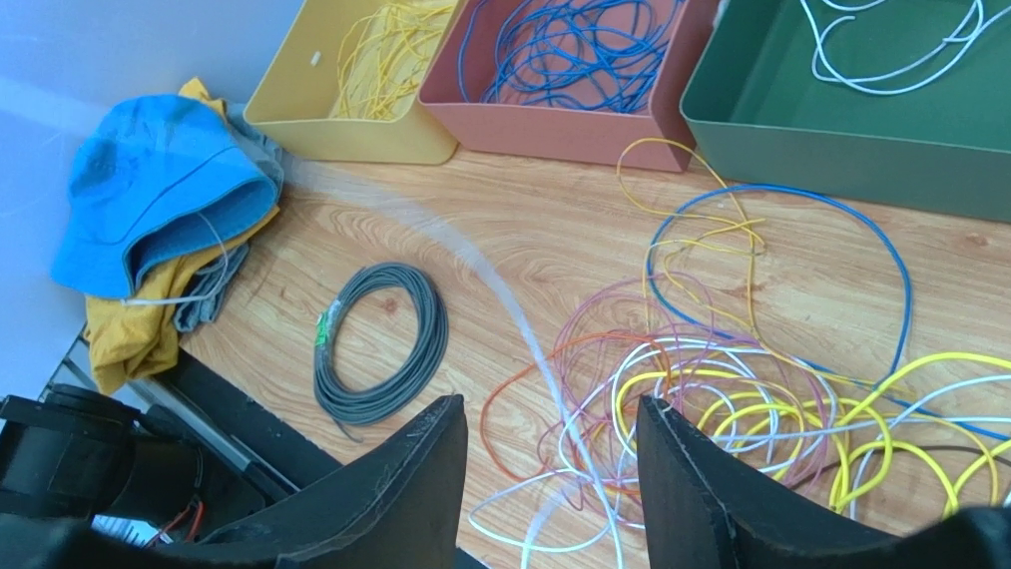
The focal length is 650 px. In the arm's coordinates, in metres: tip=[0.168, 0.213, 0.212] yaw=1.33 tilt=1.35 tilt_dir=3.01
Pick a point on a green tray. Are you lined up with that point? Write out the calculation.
Green tray: pixel (986, 152)
Where the gripper would land if lowered straight down: (739, 535)
Gap right in the image: about 0.133 m
Gap up in the image: about 0.136 m
Image right, in the arm's axes = (cos(yaw), sin(yaw)) = (cos(1.33), sin(1.33)) = (0.238, 0.971)
Image up, in the arm's axes = (-sin(yaw), cos(yaw)) = (-0.971, 0.238)
Move = gap right * image right + gap up * image up = 0.133 * (0.238, 0.971) + 0.136 * (-0.971, 0.238) = (-0.100, 0.162) m
New position = tip + move = (0.168, 0.213) + (-0.100, 0.162) = (0.068, 0.375) m
Distance to move = sqrt((-0.100)^2 + 0.162^2) = 0.190 m
Lined up (within 0.02 m)? 0.190 >= 0.02, so no
